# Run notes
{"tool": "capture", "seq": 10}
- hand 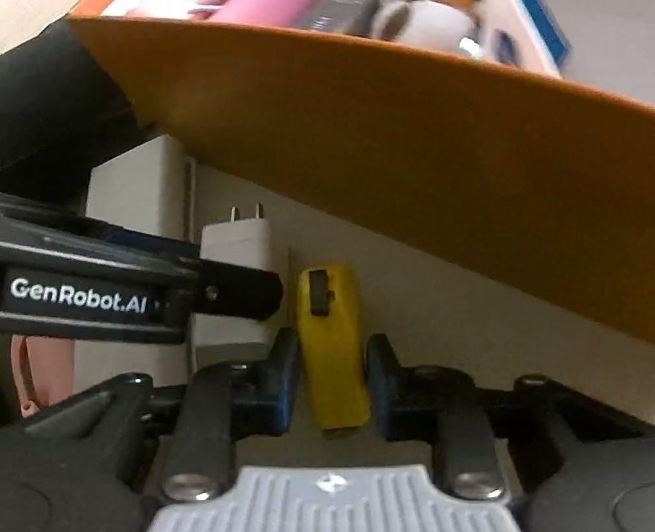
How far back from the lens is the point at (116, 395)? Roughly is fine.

around 8 centimetres

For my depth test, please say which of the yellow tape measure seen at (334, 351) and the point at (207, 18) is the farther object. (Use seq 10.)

the point at (207, 18)

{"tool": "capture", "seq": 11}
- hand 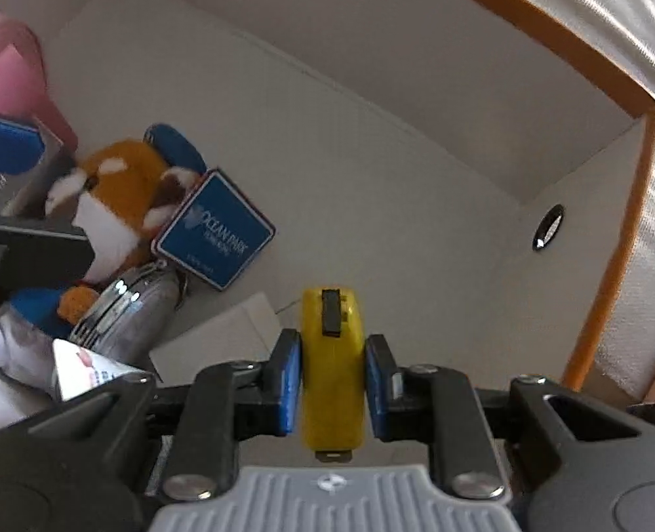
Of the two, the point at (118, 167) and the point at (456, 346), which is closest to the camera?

the point at (118, 167)

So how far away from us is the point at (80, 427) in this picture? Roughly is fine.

around 8 centimetres

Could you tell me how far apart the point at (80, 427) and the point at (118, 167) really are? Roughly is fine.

around 13 centimetres

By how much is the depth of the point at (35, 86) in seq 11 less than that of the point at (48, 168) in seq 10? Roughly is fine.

8 centimetres

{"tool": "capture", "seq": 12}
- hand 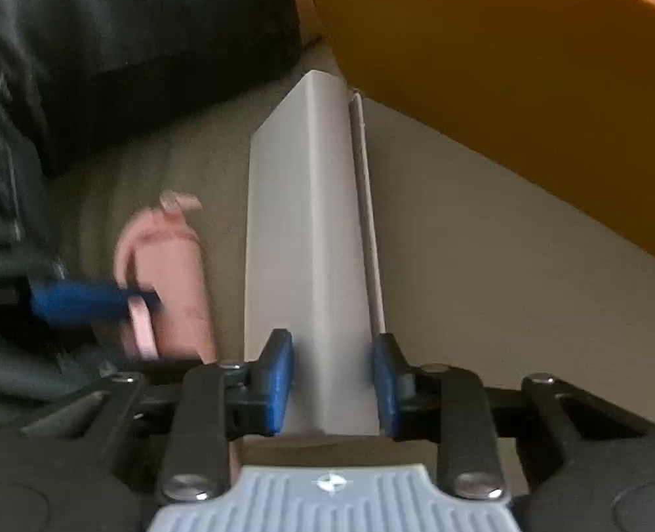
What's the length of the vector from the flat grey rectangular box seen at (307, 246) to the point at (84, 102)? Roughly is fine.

around 16 centimetres

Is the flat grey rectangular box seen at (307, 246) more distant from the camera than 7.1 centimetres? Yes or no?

yes

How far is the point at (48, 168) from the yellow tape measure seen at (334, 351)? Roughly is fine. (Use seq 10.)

around 23 centimetres

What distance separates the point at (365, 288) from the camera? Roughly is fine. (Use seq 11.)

around 23 centimetres

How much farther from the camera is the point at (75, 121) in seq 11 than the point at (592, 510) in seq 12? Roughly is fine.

19 centimetres

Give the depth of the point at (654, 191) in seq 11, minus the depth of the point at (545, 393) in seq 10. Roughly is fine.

20 centimetres

